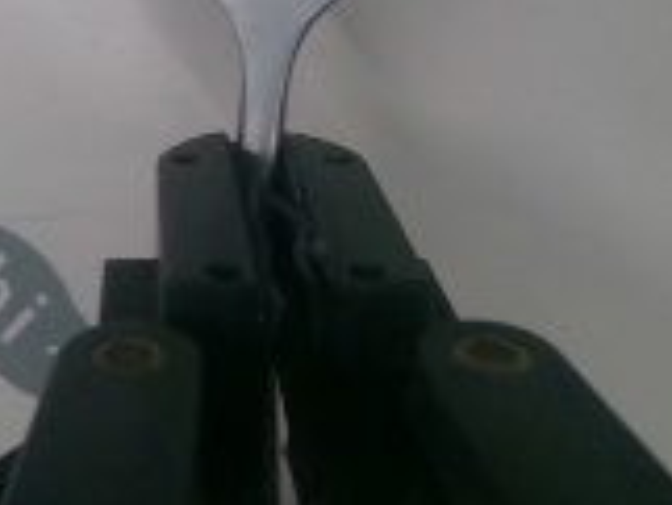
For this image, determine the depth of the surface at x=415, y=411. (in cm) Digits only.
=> 7.2
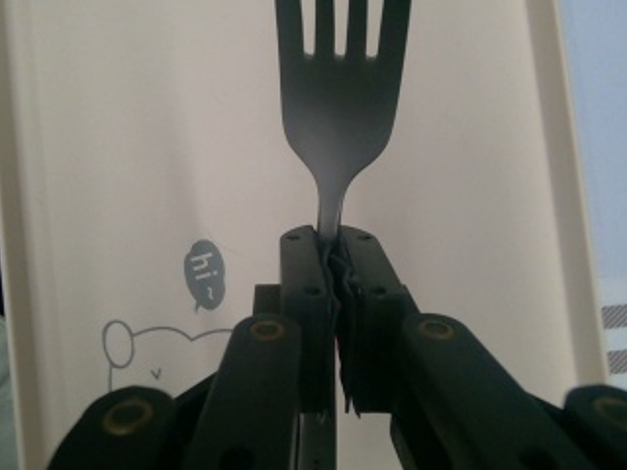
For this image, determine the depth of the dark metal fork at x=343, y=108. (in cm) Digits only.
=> 10.1
